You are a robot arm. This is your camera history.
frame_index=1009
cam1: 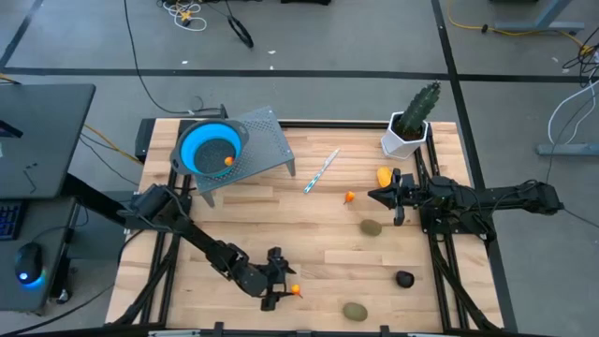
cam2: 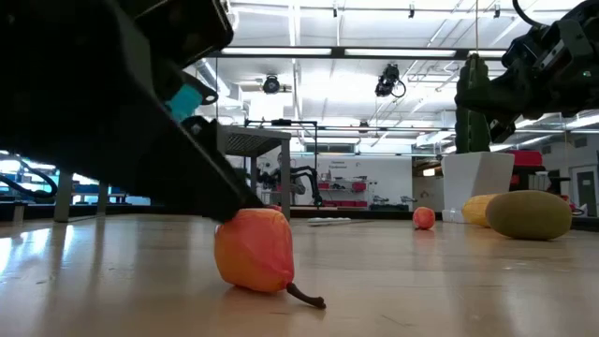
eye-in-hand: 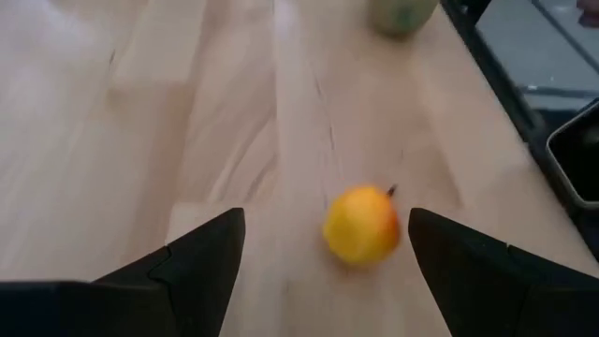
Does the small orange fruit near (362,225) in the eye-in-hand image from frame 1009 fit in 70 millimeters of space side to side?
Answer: yes
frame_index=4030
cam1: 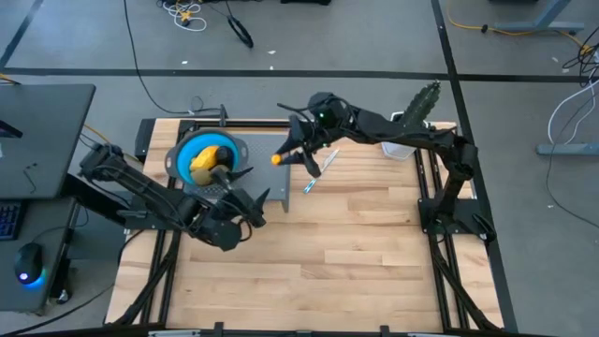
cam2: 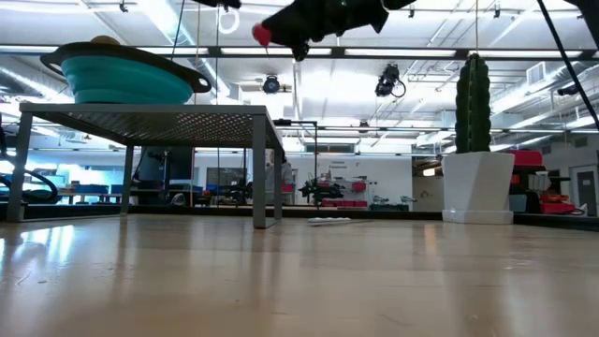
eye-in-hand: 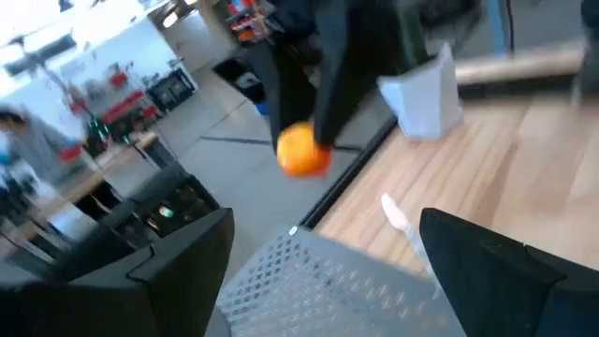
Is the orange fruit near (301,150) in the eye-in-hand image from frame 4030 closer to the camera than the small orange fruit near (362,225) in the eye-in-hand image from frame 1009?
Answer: no
